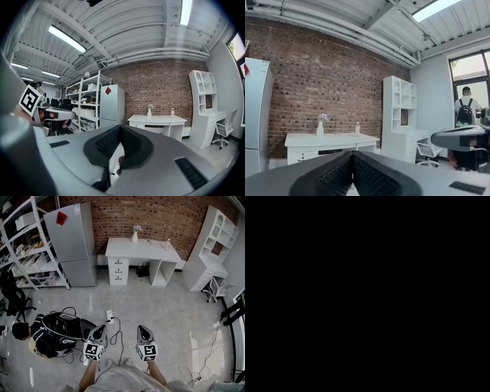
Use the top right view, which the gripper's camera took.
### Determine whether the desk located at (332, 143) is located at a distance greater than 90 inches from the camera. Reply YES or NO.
NO.

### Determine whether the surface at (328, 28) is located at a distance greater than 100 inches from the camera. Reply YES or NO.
NO.

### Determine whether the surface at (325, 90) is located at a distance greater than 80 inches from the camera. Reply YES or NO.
NO.

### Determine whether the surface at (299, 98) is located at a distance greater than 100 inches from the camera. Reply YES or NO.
NO.

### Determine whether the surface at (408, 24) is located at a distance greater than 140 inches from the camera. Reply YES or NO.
NO.

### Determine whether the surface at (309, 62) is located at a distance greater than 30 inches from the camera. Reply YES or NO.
YES.

